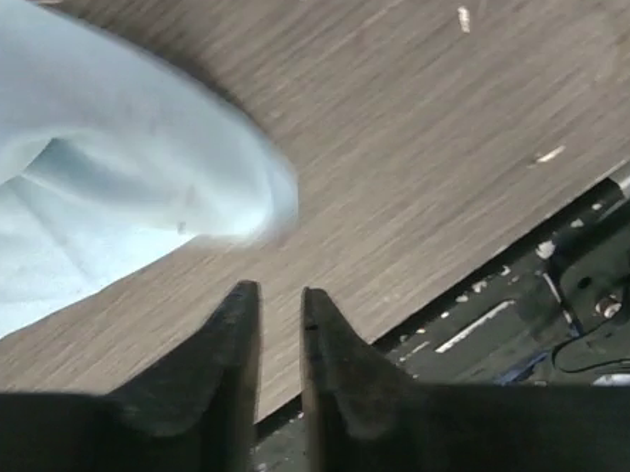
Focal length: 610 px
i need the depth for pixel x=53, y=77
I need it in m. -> 0.162 meters
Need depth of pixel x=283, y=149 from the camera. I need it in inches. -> 7.7 inches
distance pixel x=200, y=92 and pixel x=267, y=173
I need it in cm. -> 3.6 centimeters
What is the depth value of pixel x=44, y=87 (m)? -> 0.163 meters
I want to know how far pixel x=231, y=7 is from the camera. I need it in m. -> 0.168 meters
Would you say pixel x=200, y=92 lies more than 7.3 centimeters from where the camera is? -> yes
